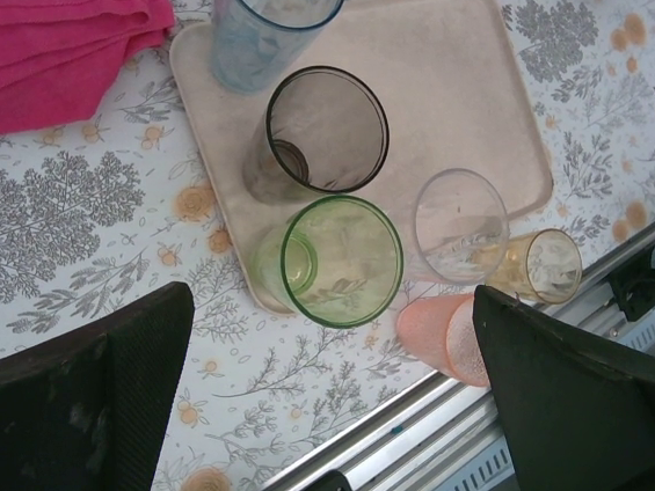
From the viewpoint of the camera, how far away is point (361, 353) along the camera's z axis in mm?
440

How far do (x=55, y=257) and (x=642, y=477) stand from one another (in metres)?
0.381

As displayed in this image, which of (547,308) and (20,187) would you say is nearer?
(20,187)

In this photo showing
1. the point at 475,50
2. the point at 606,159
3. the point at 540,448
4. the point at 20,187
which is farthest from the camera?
the point at 606,159

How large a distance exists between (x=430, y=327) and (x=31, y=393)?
346mm

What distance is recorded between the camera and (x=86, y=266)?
1.169 feet

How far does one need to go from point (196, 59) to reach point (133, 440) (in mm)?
361

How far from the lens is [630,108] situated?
0.612 m

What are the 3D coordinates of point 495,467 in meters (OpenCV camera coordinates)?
(0.182, 0.240, 0.492)

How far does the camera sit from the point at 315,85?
0.987ft

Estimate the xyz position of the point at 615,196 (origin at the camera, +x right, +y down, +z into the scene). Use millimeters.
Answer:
(377, -65, 588)

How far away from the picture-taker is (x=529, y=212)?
52.5 cm

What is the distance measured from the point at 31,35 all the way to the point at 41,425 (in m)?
0.350

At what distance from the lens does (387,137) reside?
11.69 inches

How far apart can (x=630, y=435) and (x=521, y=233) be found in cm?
48.9

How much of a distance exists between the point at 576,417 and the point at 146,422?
0.097 meters

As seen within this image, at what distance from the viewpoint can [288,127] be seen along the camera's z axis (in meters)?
0.387

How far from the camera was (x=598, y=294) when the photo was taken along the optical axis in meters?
0.569

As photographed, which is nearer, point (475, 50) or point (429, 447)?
point (429, 447)

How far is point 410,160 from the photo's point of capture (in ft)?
1.538

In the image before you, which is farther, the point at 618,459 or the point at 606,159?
the point at 606,159

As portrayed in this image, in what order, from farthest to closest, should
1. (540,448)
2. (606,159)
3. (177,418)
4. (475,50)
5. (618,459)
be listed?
(606,159) > (475,50) > (177,418) > (540,448) > (618,459)

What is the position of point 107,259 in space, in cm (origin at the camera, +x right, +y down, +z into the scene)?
(-17.6, 1.2, 36.2)
